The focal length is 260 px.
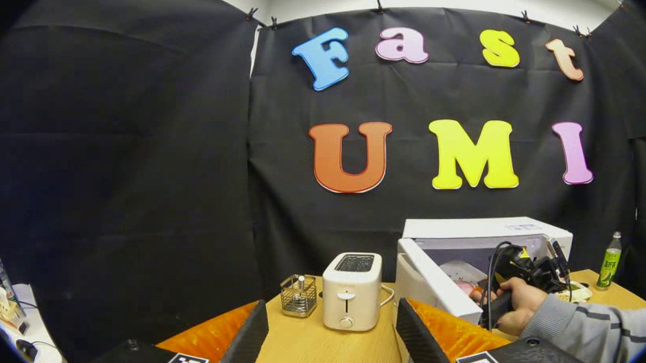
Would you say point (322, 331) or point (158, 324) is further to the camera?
point (158, 324)

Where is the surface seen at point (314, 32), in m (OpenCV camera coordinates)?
(-0.054, -0.796, 1.004)

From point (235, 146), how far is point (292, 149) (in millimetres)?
221

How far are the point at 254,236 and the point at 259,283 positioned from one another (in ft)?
0.74

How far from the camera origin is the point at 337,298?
1.529 feet

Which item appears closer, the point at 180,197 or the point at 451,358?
the point at 451,358

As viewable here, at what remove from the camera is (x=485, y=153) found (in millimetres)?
775

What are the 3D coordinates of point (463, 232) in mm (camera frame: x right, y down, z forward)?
(306, 122, 483)

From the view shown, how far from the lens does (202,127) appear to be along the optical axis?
2.625ft

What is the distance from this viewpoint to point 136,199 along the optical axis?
605mm

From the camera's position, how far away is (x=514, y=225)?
0.48m

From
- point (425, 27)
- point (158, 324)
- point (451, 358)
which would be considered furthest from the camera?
point (425, 27)

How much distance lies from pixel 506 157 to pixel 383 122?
19.04 inches

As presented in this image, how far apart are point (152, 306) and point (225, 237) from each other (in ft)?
1.29

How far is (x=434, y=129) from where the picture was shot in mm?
846

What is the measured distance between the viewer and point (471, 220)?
61.8 cm

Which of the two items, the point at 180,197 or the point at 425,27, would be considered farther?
the point at 425,27

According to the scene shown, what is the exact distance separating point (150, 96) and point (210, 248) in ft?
2.01

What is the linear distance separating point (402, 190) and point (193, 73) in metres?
0.89

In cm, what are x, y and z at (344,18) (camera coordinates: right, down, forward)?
(8.5, -88.7, 98.2)

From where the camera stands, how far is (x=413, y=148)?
2.826 ft

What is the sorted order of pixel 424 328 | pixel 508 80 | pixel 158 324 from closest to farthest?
pixel 424 328 → pixel 158 324 → pixel 508 80

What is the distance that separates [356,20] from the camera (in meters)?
0.97
